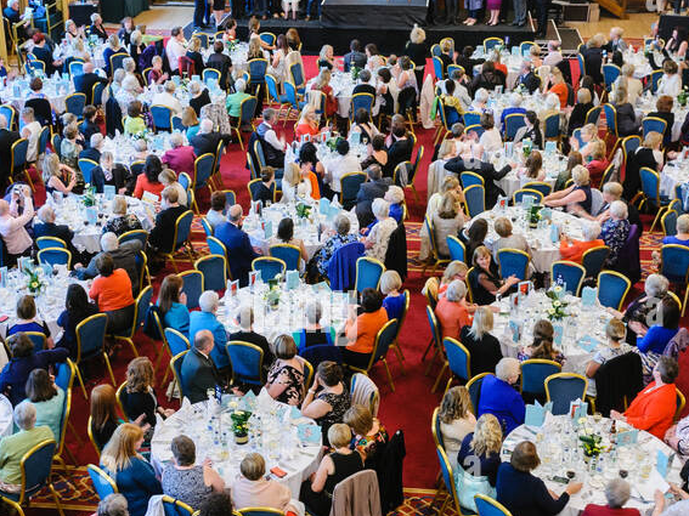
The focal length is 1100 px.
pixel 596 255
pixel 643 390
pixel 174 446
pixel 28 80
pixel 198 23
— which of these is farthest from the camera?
pixel 198 23

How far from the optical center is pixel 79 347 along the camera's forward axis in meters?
10.6

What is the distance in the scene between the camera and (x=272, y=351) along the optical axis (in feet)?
32.5

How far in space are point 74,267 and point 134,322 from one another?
1246 millimetres

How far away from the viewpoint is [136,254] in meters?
12.0

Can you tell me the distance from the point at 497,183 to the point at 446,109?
11.1 ft

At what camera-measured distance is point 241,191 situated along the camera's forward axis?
17453 millimetres

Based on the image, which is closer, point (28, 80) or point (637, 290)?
point (637, 290)

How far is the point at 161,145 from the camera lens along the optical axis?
1571 cm

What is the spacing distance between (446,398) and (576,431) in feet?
3.44

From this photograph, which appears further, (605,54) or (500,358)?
(605,54)

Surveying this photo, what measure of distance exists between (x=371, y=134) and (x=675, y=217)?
407 cm

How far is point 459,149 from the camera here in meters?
15.1

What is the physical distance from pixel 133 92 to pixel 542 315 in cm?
930

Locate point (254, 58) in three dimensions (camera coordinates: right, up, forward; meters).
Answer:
(-1.59, 3.47, 19.77)

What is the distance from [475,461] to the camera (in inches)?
326

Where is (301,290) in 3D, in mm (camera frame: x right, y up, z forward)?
(-430, -335, 11071)

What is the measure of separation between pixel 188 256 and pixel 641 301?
6.21 meters

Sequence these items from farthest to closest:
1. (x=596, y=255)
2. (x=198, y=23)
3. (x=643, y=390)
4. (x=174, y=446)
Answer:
1. (x=198, y=23)
2. (x=596, y=255)
3. (x=643, y=390)
4. (x=174, y=446)

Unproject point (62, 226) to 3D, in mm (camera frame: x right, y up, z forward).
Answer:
(-3275, 363, 12767)

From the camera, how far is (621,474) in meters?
8.29

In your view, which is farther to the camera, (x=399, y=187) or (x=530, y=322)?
(x=399, y=187)

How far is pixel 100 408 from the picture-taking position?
8.57 metres
